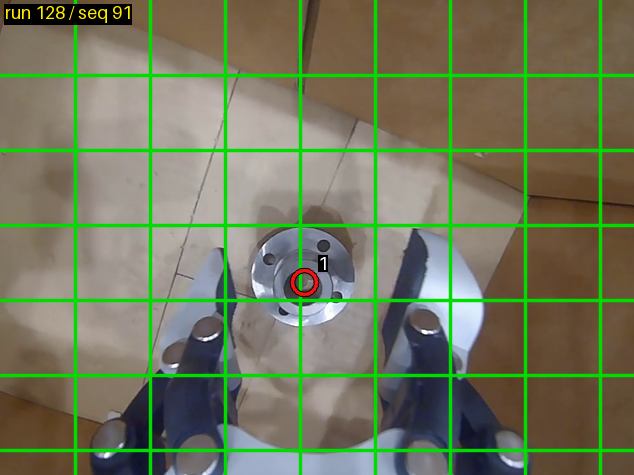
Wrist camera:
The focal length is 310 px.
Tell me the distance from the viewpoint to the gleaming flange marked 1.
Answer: 16.6 centimeters
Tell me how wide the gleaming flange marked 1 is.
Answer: 5.4 centimeters
